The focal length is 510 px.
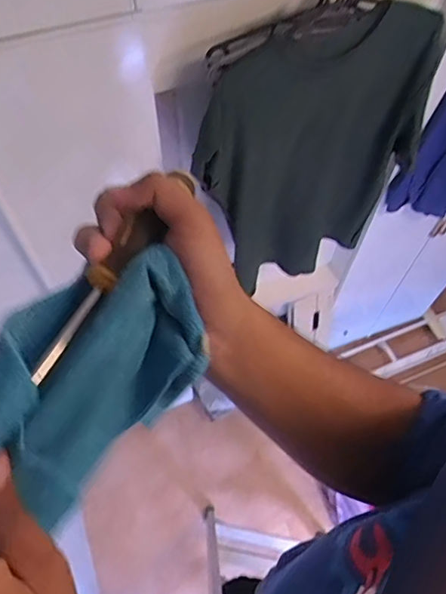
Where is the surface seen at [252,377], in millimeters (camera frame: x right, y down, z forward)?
(21, 57, 366)

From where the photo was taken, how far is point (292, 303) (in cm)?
202.1

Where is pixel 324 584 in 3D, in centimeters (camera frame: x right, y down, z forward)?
(6.7, 18.9, 34.3)

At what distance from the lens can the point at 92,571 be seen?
198.7 cm

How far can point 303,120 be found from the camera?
122.0 cm

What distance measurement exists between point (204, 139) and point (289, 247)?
1.752 feet

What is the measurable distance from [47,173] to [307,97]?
1.896 feet

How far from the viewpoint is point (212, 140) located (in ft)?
3.116

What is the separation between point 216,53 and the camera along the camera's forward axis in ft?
2.738

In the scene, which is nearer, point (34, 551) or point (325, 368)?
point (34, 551)

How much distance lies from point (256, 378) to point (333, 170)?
115.8 cm

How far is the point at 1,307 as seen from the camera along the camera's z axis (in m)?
1.171

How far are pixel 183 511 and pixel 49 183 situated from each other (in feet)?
5.617

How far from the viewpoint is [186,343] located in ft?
1.052

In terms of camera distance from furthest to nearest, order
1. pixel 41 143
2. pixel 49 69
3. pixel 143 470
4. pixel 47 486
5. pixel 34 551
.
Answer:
pixel 143 470
pixel 41 143
pixel 49 69
pixel 47 486
pixel 34 551

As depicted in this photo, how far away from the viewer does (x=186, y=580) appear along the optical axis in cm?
216.0

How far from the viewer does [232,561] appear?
5.801ft

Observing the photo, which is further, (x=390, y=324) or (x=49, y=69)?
(x=390, y=324)

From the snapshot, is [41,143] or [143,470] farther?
[143,470]

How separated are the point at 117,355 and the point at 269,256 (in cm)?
118.0

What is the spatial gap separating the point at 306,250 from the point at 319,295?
0.644m

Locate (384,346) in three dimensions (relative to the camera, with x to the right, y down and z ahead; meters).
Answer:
(0.832, 0.256, 2.650)

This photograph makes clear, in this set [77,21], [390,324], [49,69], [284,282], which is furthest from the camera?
[390,324]
